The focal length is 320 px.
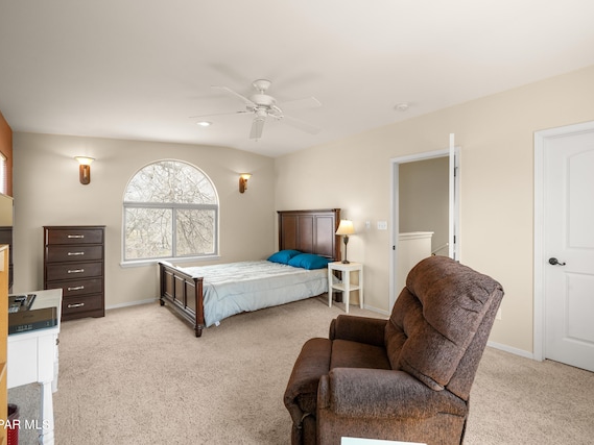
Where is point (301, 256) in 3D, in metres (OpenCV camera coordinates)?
(0.07, 0.52, 4.81)

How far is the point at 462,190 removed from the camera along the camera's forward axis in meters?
3.23

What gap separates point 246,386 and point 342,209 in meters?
2.91

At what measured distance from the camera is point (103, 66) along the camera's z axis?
254cm

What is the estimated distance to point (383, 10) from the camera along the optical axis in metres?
1.85

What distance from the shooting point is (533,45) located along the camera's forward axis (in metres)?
2.18

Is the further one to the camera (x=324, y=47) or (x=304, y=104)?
(x=304, y=104)

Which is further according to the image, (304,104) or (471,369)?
(304,104)

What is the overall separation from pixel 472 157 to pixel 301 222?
2879 millimetres

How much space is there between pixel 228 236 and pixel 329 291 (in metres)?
2.12

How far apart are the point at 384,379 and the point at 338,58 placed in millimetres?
2185

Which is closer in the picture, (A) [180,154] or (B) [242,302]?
(B) [242,302]

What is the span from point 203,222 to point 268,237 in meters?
1.24

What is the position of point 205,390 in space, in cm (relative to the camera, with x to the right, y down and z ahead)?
(-67, 123, 238)

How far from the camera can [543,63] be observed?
2413 mm

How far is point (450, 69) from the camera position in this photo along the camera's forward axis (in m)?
2.54

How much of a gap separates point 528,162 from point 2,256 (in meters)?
3.60

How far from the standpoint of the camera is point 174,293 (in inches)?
163

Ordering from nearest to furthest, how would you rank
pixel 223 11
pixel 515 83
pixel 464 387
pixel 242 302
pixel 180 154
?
pixel 464 387
pixel 223 11
pixel 515 83
pixel 242 302
pixel 180 154

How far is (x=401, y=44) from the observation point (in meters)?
2.19

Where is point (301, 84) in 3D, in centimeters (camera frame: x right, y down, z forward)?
(4, -123, 285)

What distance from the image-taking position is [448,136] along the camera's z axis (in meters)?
3.38

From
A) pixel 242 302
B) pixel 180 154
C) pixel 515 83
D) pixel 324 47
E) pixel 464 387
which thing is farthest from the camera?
pixel 180 154
